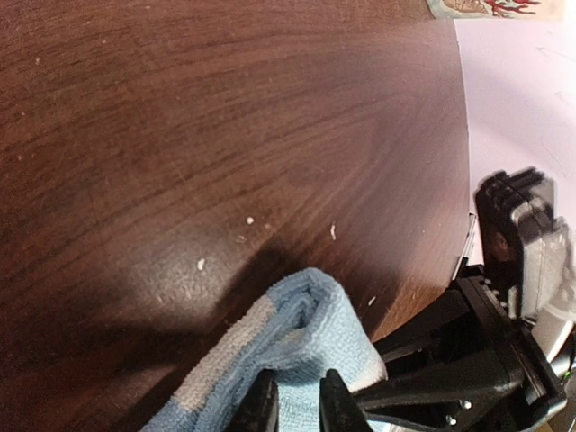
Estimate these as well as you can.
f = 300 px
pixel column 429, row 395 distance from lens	0.107 meters.
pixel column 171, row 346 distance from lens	0.077 meters.
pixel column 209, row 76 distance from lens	0.076 meters.
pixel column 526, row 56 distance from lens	0.317 meters.
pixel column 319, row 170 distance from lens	0.120 meters.
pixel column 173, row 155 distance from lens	0.072 meters.
